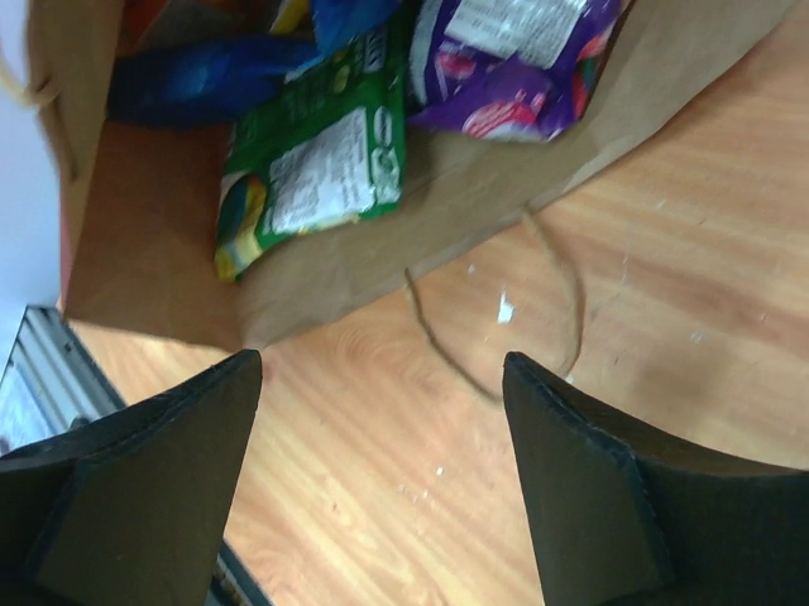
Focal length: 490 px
In image terms, is the purple packet located at (518,63) left of the end effector?

No

tcp to the blue packet located at (202,76) along the approach axis, how far
[centimetres] Just the number.

17.8

How far does the arm still need to advance before the fingertips are even with the purple packet located at (518,63) (centimetres)? Just the number.

12.4

What is the fingertip distance to the green packet located at (316,164) (centimetres)? Just the number.

16.5

is the blue packet located at (202,76) more right than the gripper fingers

No

